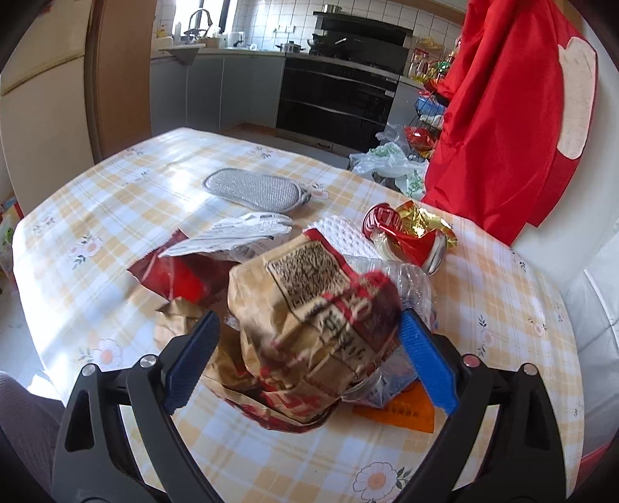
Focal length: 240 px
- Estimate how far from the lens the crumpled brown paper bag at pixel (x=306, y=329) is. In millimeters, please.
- 106 mm
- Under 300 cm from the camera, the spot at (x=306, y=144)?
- Yes
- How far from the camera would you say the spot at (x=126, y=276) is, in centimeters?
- 21.5 cm
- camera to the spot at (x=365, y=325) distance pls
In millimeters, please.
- 105 mm
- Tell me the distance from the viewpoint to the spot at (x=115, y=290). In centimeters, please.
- 19.8 cm
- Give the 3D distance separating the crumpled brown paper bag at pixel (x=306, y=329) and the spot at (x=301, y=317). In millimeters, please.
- 6 mm
